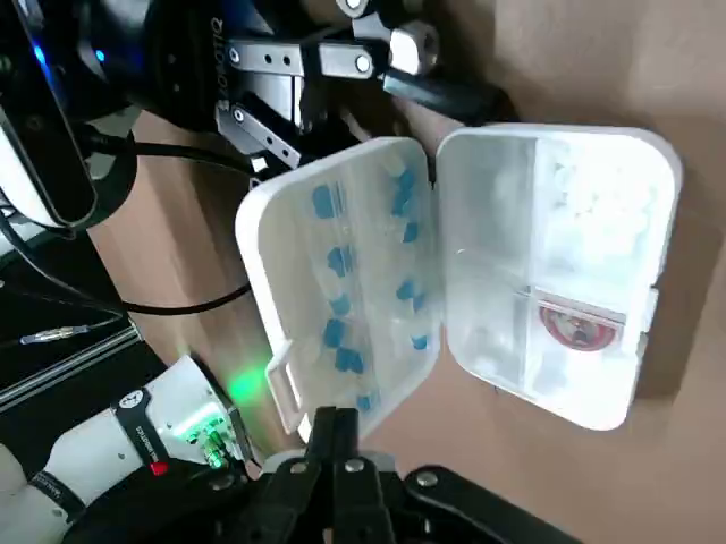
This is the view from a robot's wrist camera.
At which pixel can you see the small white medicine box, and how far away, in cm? [545, 273], 15.2 centimeters
